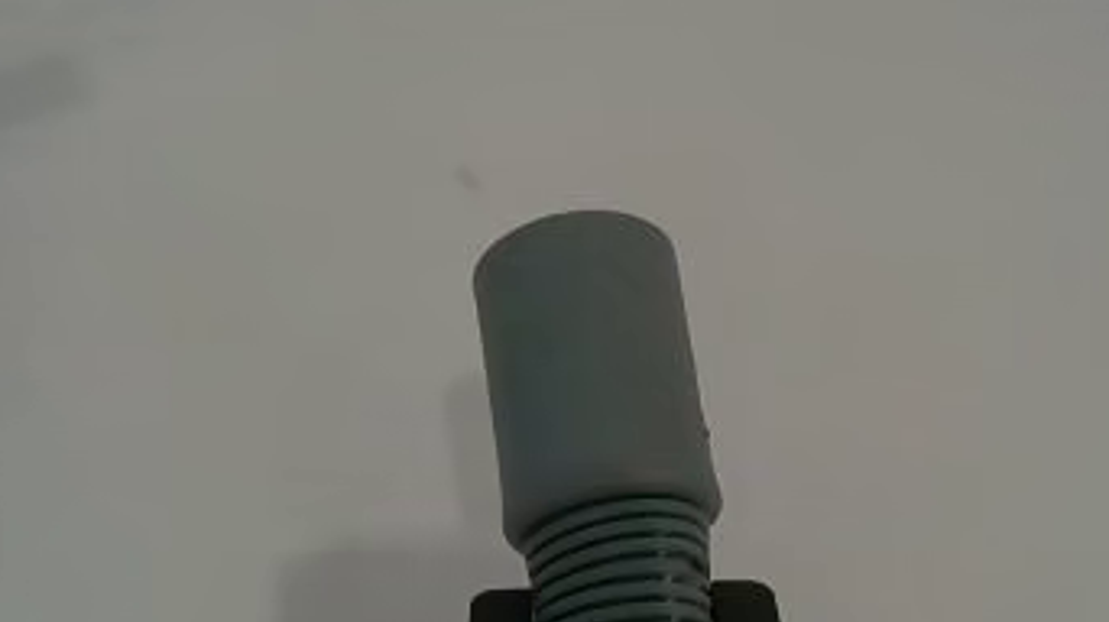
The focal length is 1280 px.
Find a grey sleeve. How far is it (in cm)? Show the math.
Pixel: (591, 354)
Edges: (488, 391), (693, 359)
Span in pixels = √((693 − 488)² + (391 − 359)²) = 207 px
Real span ≈ 2.9 cm
Depth = focal length × real span / span in pixels = 1280 × 2.9 / 207 = 17.9 cm
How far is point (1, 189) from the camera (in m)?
0.256
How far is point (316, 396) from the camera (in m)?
0.231
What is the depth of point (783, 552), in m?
0.216
